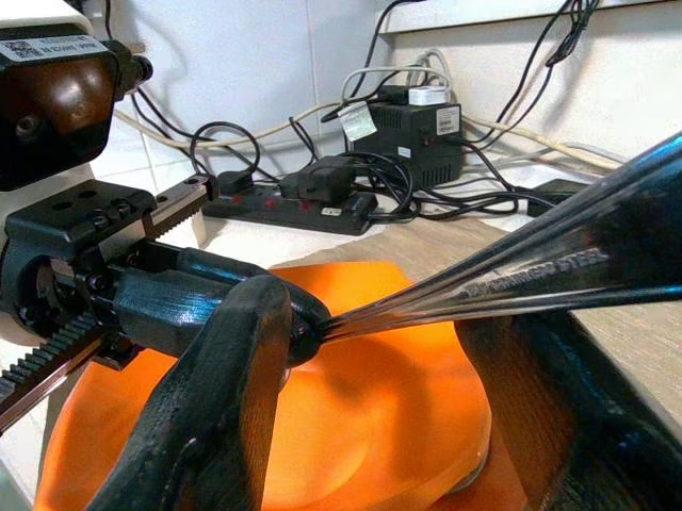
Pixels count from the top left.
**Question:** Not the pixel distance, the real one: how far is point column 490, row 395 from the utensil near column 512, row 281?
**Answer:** 3 centimetres

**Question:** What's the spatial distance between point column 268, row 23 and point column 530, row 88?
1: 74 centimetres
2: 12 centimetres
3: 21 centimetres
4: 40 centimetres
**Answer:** 4: 40 centimetres

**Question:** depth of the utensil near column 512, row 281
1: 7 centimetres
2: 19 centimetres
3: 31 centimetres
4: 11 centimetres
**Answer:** 1: 7 centimetres

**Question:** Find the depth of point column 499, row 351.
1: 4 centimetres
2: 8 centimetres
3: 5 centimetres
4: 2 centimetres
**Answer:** 2: 8 centimetres

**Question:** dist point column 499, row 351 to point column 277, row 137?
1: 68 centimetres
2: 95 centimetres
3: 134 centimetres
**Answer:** 1: 68 centimetres

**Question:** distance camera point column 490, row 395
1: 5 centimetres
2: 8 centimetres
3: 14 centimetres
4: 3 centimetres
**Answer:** 2: 8 centimetres

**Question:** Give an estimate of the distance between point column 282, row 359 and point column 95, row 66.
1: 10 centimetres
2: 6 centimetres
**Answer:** 1: 10 centimetres

